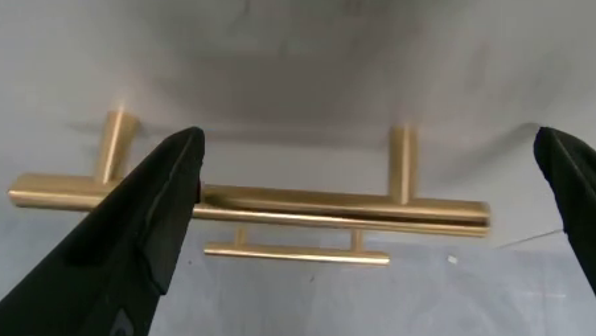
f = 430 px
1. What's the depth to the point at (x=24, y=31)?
11.9 centimeters or so.
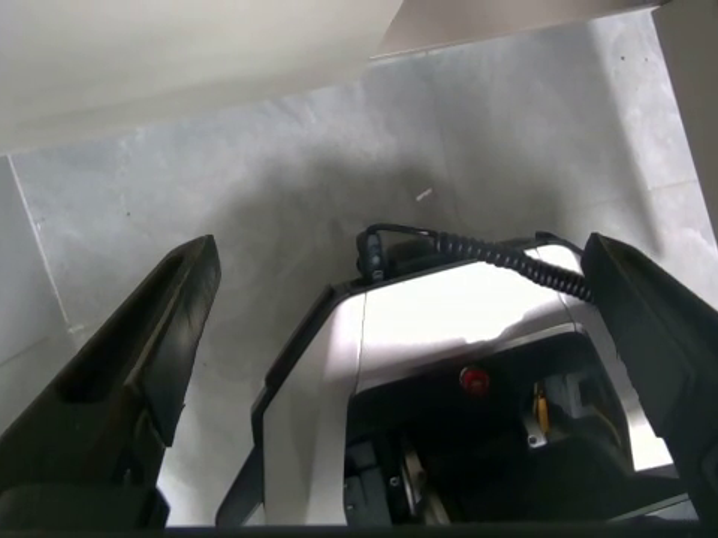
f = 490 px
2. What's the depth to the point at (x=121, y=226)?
65.9 centimeters or so.
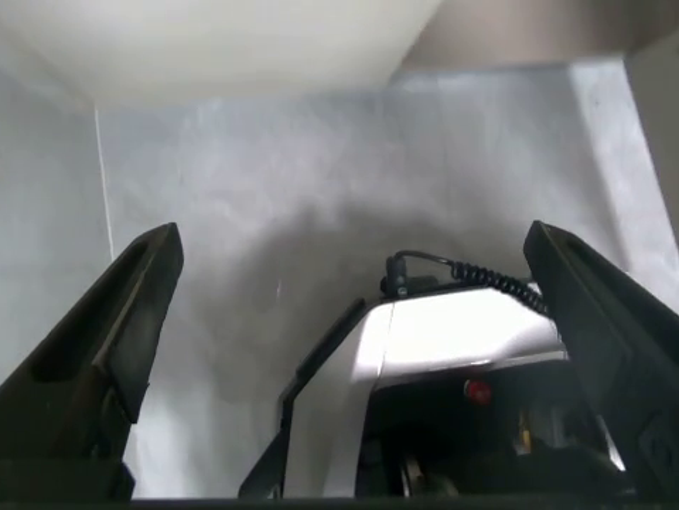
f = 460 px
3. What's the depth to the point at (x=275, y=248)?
76.9 centimeters or so.
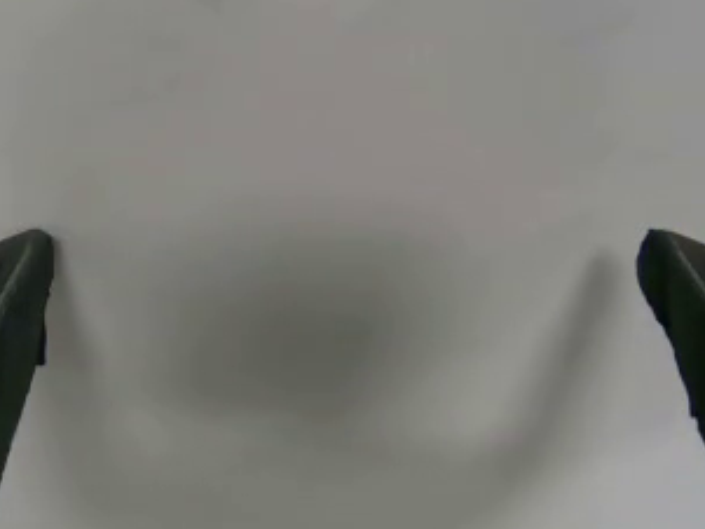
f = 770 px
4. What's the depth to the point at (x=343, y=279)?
16.0 centimeters or so.
